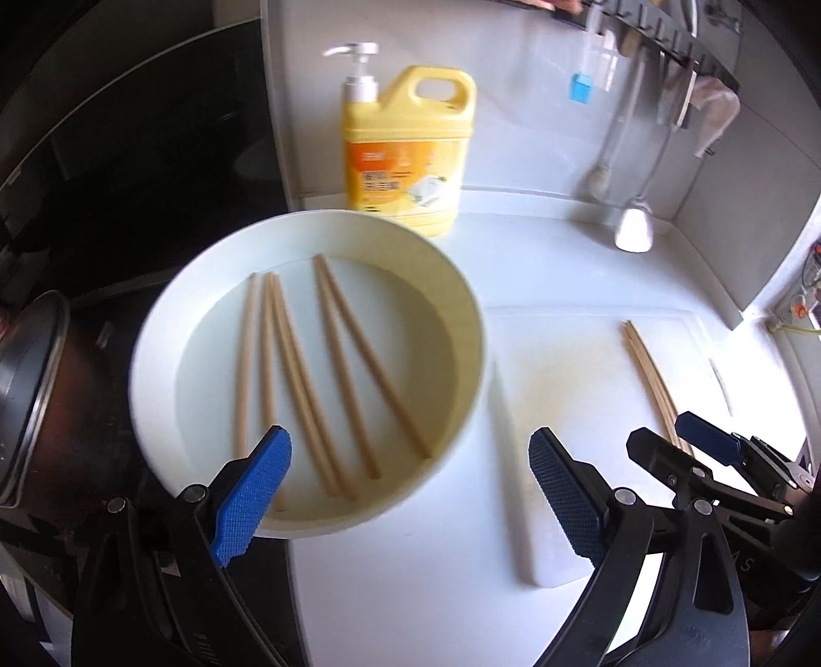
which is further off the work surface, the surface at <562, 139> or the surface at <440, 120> surface at <440, 120>
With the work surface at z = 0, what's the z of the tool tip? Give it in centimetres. 12.6
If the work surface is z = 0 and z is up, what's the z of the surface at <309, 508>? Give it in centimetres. 2.5
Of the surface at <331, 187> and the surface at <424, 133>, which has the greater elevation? surface at <424, 133>
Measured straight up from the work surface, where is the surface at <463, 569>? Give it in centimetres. 0.0
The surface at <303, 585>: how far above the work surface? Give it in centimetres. 0.0
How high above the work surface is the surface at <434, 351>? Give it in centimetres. 2.3
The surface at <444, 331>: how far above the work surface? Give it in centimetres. 2.3
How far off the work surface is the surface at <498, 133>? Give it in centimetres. 13.0
